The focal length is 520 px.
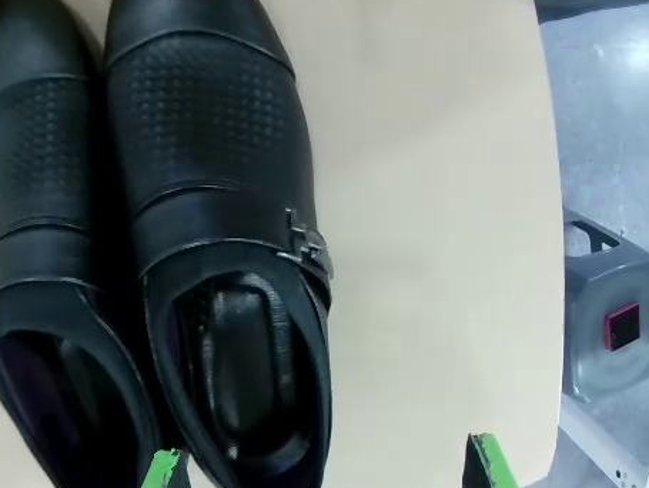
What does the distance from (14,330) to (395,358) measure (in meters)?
0.203

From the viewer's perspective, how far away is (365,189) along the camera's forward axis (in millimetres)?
270

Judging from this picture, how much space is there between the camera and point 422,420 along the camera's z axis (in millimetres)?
299

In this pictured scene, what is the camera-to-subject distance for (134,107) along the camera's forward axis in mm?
192

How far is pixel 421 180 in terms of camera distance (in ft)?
0.894

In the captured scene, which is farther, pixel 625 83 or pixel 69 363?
pixel 625 83

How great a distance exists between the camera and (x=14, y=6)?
197 millimetres

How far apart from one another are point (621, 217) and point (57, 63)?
140.6 cm

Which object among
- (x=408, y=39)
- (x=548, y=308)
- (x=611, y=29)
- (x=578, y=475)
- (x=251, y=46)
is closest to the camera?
(x=251, y=46)

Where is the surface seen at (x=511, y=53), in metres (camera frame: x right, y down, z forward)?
(0.106, -0.108, 0.266)

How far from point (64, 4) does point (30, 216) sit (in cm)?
11.4

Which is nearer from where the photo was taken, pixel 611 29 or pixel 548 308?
pixel 548 308

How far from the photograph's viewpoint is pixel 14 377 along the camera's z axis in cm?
18.2

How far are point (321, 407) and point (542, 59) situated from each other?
0.740 feet

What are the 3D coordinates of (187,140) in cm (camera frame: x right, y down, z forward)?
(-5.1, -4.0, 18.8)

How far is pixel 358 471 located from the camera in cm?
30.1

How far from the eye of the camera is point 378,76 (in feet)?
0.852

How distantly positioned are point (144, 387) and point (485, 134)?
21.5 cm

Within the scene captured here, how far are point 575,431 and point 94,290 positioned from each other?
66.5 centimetres

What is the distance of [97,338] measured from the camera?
0.173 metres

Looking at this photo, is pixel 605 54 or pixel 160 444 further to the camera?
pixel 605 54

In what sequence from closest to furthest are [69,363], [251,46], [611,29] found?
[69,363], [251,46], [611,29]

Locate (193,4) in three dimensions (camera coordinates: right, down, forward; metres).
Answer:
(-0.054, -0.104, 0.202)
